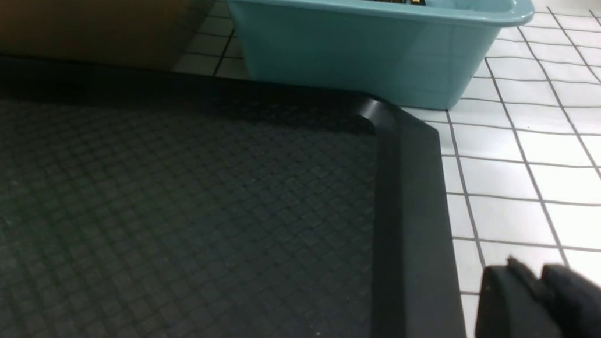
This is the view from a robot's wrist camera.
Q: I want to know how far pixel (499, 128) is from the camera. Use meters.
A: 0.394 m
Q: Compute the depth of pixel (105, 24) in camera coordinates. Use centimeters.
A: 38.2 cm
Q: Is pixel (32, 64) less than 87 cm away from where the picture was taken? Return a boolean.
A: true
